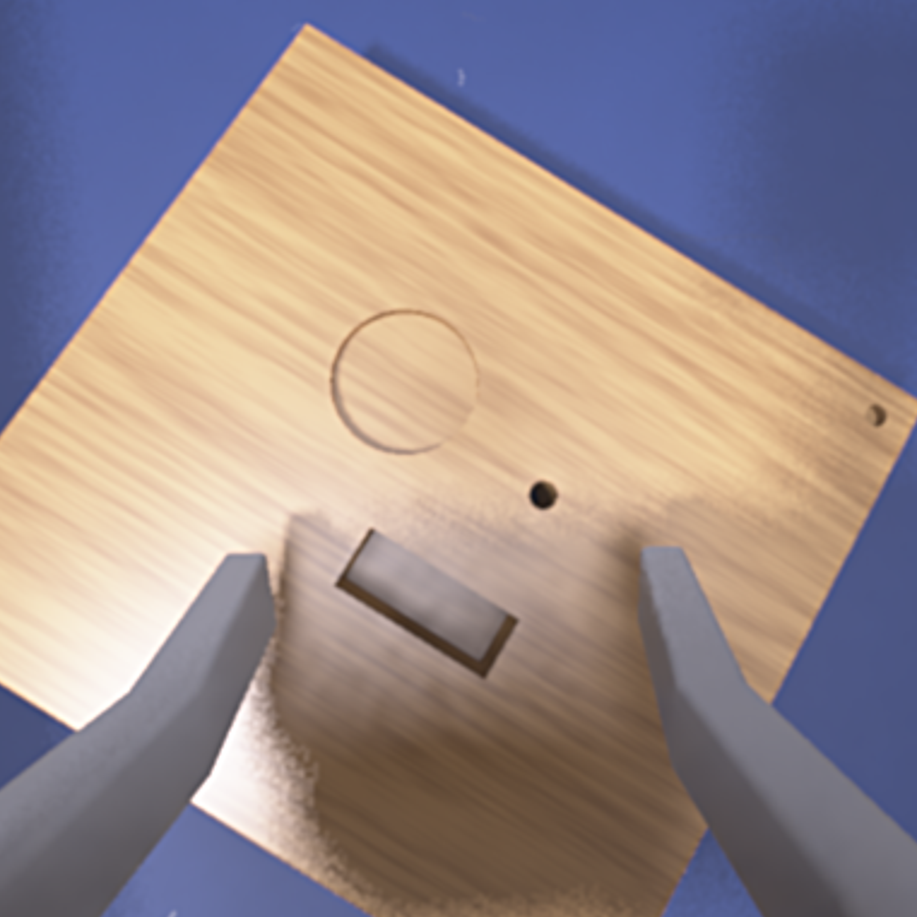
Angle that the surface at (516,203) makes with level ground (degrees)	0
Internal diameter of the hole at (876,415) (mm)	4
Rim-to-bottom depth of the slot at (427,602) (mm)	18
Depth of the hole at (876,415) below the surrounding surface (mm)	4
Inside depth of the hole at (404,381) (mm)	4
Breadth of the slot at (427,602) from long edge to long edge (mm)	12
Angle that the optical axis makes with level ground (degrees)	86
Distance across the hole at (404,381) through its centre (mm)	26
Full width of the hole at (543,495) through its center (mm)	5
